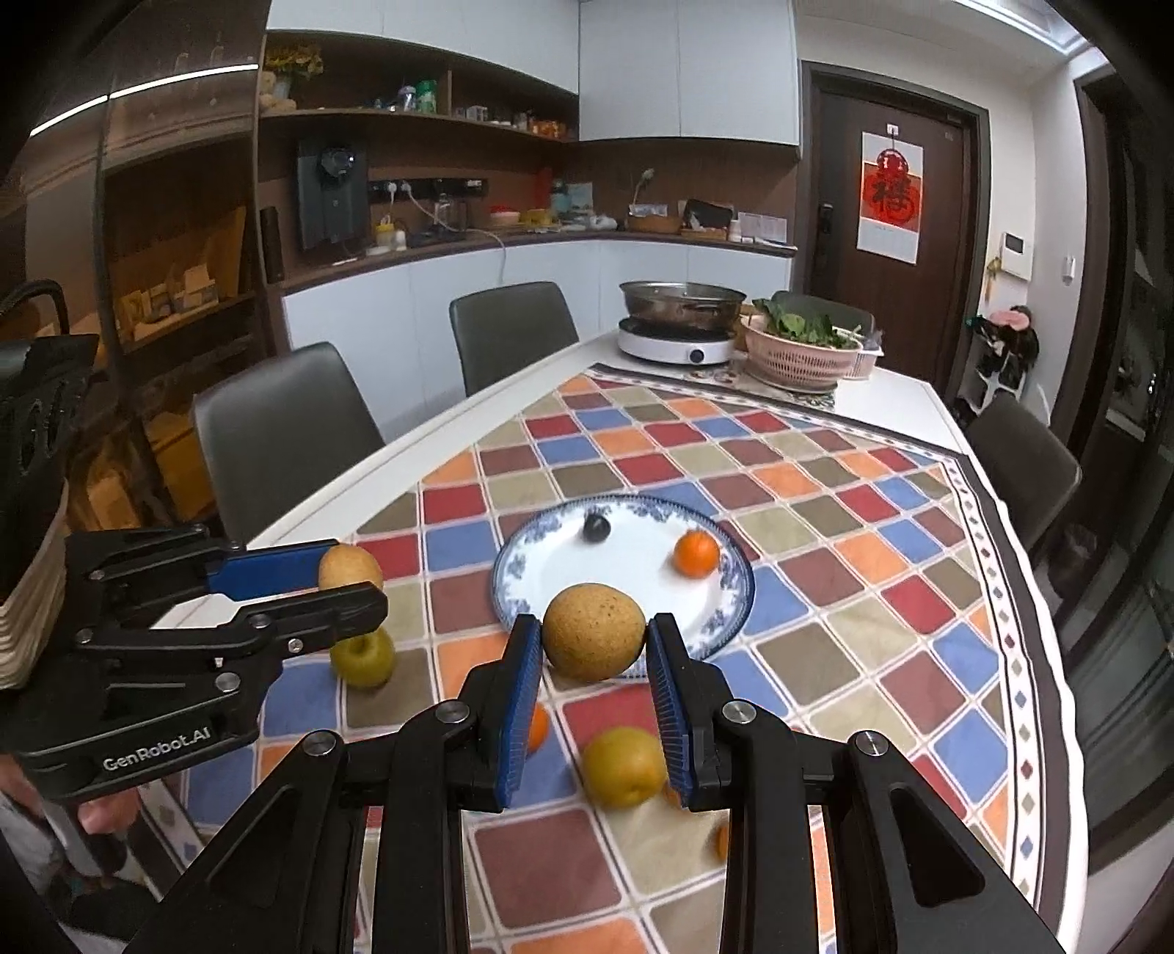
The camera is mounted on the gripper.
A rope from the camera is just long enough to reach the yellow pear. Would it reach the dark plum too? No.
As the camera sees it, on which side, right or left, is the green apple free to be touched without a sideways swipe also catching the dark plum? Left.
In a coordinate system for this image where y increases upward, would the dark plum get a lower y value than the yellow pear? No.
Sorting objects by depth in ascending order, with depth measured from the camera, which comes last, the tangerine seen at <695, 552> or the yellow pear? The tangerine.
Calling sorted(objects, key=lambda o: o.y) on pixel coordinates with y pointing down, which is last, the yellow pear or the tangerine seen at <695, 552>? The yellow pear.
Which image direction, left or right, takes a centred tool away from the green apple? Right.
